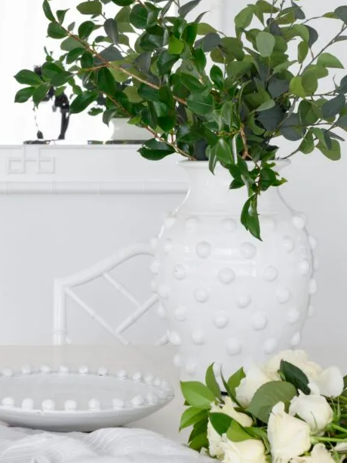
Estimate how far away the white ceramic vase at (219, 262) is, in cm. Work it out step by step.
Endpoints: (202, 161), (202, 380)
Actual size: about 38.8 cm
Size in the image = 380 - 161 = 219 px
Focal length: about 1860 px
Distance = focal length * actual size / size in the image = 1860 * 38.8 / 219 = 329.5 cm
